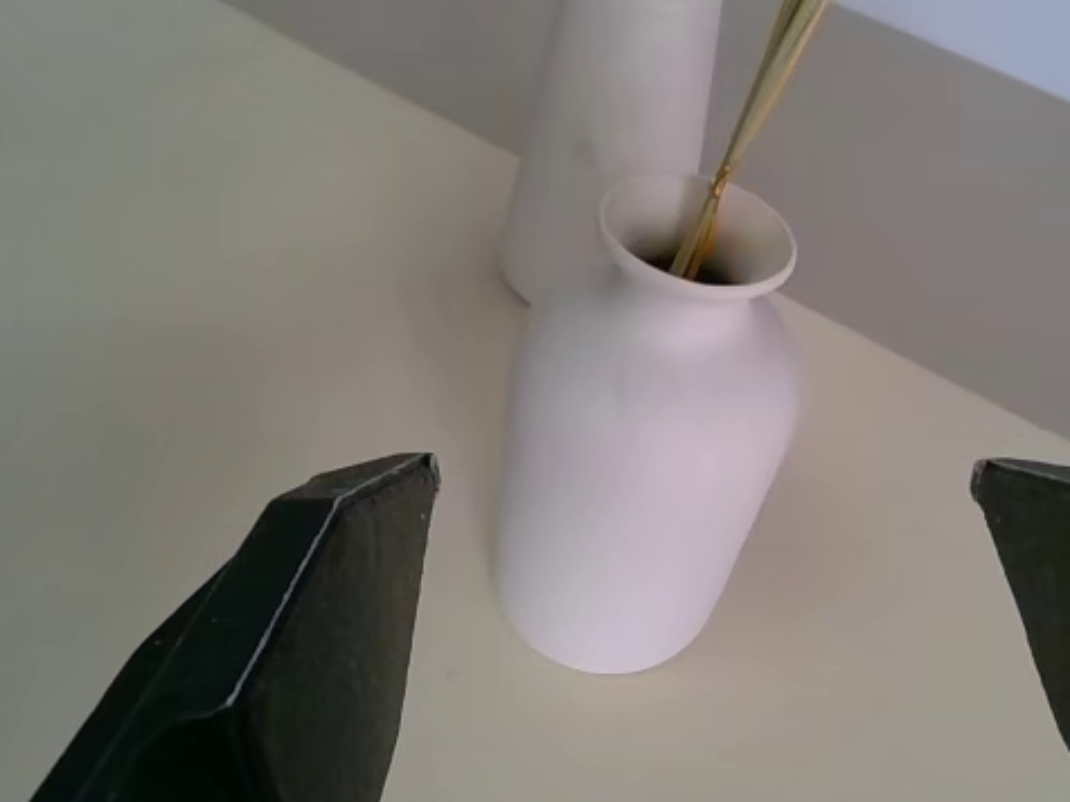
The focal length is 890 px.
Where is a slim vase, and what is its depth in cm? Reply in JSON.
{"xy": [611, 104], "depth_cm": 32.3}
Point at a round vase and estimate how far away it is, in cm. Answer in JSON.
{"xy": [638, 449], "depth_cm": 22.0}
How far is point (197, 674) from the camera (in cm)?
5.9
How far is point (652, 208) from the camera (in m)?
0.228
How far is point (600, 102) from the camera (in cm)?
32.2
